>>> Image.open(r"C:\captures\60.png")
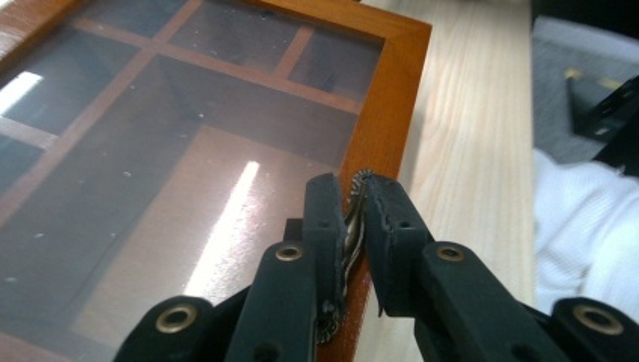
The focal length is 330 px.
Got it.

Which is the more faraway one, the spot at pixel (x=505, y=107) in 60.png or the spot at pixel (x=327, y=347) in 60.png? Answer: The spot at pixel (x=505, y=107) in 60.png
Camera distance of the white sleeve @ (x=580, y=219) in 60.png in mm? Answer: 238mm
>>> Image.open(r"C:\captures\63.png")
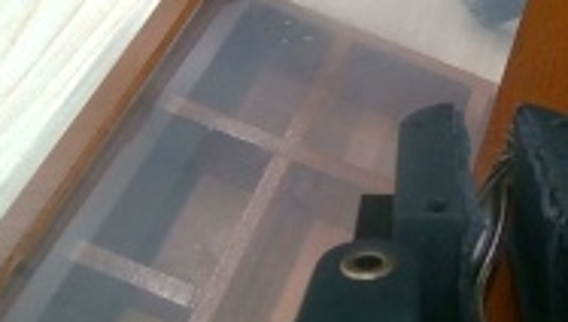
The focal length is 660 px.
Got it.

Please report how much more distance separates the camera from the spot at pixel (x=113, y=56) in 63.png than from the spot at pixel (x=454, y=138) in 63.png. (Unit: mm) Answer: 245mm
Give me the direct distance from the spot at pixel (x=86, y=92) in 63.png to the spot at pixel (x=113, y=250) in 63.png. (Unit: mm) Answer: 114mm
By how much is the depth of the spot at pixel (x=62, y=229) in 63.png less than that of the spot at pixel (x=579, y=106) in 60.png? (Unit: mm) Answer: 982mm
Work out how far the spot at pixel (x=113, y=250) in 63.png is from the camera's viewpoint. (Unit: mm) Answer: 242mm
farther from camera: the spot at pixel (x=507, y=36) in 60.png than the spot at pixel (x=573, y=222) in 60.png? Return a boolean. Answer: True
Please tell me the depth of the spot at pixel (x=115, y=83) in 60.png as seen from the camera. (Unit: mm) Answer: 161mm
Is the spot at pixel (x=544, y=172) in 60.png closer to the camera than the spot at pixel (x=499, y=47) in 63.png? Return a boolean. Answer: False
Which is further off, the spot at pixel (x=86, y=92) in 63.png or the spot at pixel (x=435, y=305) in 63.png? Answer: The spot at pixel (x=86, y=92) in 63.png
